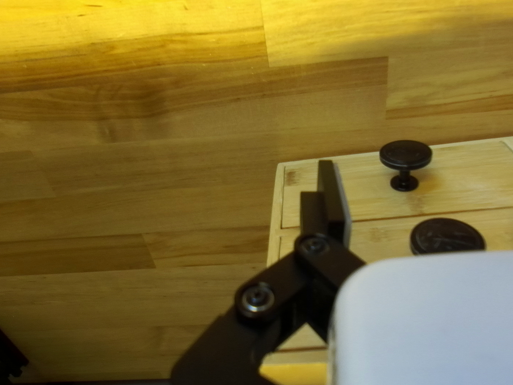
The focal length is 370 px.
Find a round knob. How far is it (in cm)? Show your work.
Pixel: (442, 234)
Endpoints: (410, 237), (478, 232)
Span in the image = √((478 - 410)² + (237 - 232)²) = 68 px
Actual span ≈ 2.9 cm
Distance from the camera = focal length · actual span / span in the image = 370 · 2.9 / 68 = 15.8 cm
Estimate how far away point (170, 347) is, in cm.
42.9
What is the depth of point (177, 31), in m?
0.236
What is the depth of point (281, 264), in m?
0.103
